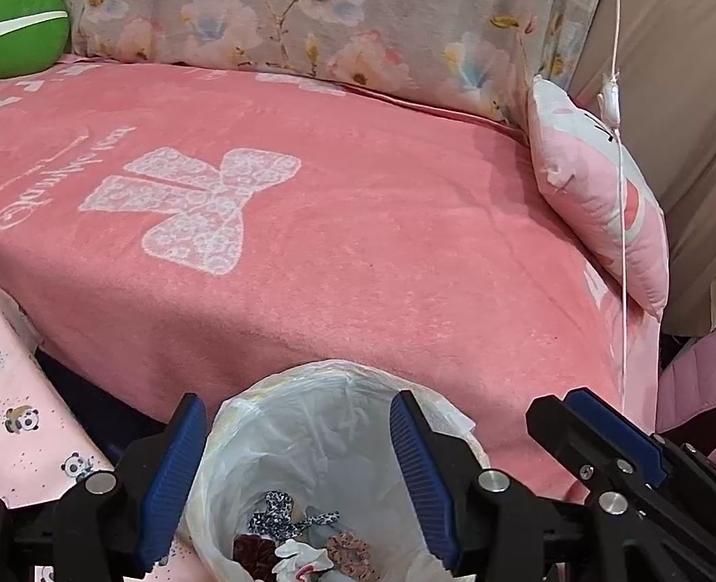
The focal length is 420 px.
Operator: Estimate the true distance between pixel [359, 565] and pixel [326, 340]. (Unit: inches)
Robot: 11
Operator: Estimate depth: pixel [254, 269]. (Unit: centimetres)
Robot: 39
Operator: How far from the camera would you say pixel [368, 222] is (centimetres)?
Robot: 50
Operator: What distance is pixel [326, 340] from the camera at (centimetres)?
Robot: 36
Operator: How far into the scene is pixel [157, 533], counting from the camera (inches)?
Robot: 3
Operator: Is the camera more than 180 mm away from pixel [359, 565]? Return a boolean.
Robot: True
